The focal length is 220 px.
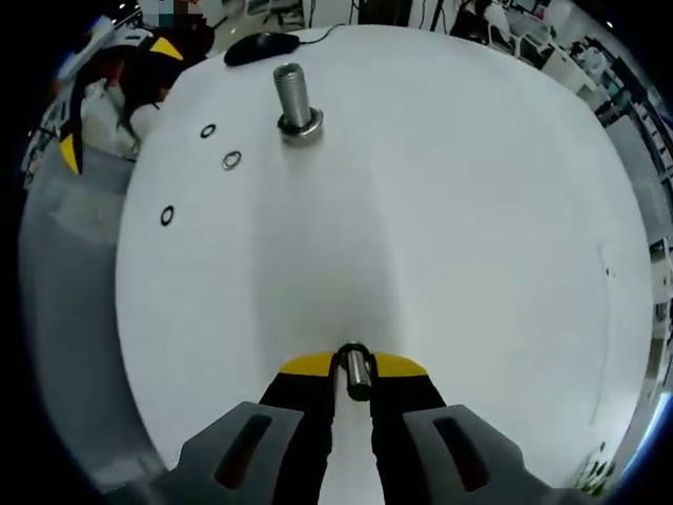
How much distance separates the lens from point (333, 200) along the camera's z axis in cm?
15.0

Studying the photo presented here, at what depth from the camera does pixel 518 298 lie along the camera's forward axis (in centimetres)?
13.4

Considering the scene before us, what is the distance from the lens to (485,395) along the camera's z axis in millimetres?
119

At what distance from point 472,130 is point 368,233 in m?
0.155

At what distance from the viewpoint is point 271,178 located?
0.155 metres

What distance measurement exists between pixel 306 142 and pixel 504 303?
7.83 inches

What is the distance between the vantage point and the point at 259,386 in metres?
0.124

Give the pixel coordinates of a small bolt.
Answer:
(358,370)

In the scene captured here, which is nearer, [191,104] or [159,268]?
[159,268]

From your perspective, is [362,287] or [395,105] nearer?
[362,287]

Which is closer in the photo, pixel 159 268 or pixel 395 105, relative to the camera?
pixel 159 268

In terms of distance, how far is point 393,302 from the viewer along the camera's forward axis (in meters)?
0.136

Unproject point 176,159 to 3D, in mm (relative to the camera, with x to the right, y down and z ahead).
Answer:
(-175, -101, 165)

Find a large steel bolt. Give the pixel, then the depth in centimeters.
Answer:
(296, 100), 12.0 centimeters

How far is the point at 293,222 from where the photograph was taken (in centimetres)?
14.7

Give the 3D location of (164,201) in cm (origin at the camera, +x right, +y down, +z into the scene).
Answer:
(-17.0, -5.2, 15.5)

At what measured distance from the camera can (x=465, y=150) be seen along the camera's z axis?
0.161 m

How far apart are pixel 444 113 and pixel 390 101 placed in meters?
0.055

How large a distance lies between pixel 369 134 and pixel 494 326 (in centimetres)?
17.9
